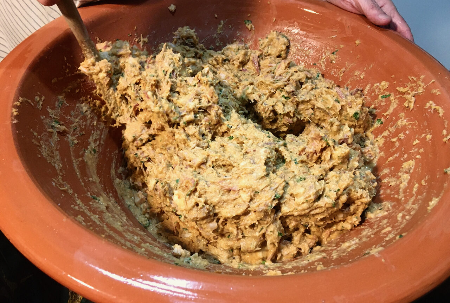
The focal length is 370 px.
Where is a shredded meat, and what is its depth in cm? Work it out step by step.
Location: (237, 144)
Edges: (82, 65), (363, 209)
Size in the image = sqrt((363 - 82)**2 + (209 - 65)**2) = 316 px
Physical size ~ 33.0 cm
Depth = focal length * physical size / size in the image = 370 * 33.0 / 316 = 38.6 cm
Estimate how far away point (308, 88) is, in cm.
44.1
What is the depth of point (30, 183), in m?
0.291
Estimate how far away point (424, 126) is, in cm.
38.0
